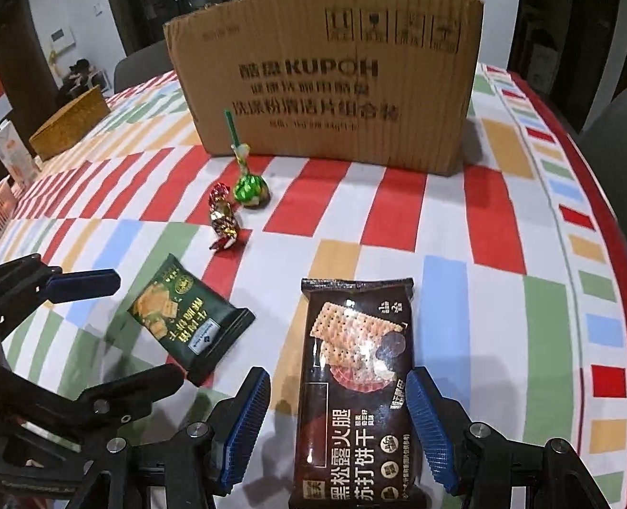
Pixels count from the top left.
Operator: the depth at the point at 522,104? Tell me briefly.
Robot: I'd estimate 0.318 m.
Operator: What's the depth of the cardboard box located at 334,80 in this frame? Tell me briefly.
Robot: 0.178 m.
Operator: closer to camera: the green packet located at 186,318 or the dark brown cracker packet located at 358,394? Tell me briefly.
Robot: the dark brown cracker packet
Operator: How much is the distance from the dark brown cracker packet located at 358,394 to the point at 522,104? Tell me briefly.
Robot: Looks like 0.460 m.
